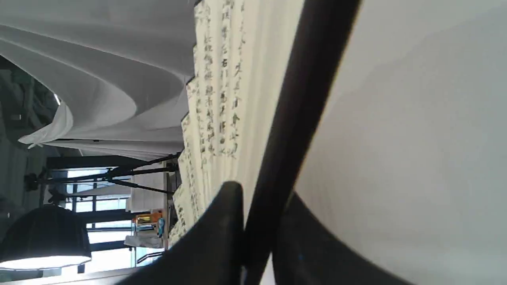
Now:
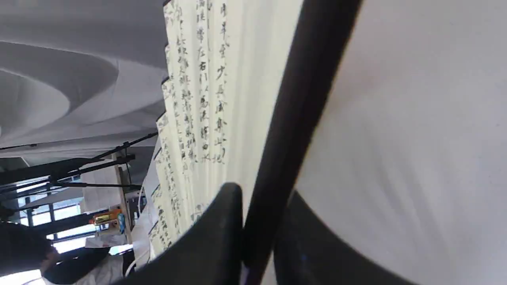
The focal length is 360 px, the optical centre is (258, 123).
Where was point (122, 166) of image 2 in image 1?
[170, 173]
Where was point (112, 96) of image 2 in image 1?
[173, 107]
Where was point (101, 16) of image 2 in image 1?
[178, 37]
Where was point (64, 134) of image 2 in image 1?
[124, 135]
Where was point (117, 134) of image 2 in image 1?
[170, 142]
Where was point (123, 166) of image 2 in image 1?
[171, 174]
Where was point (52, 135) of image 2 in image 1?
[115, 134]
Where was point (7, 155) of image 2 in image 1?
[70, 146]
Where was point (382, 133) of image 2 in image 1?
[452, 235]
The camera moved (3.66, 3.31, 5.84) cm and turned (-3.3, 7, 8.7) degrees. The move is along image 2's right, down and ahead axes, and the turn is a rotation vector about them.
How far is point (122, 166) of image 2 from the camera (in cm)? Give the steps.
Match in image 1: (170, 173)
Lens distortion: small
Without the rotation = (170, 173) rotated by (3.3, -7, -8.7) degrees = (130, 170)
Parallax in x = 130 - 122 = 8 px, too small to triangulate
Depth by eye ≈ 261.7 cm
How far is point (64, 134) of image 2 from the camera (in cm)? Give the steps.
Match in image 1: (124, 135)
Lens distortion: small
Without the rotation = (124, 135) rotated by (3.3, -7, -8.7) degrees = (74, 139)
Parallax in x = 74 - 64 = 10 px
Pixels from centre = 74 - 258 = -184 px
Depth = (focal length × move right - pixels from centre × move ahead) / parallax = (360 × 3.66 - (-184) × 5.84) / 10 = (1317.6 - (-1074.56)) / 10 = 2392.16 / 10 = 239.2 cm
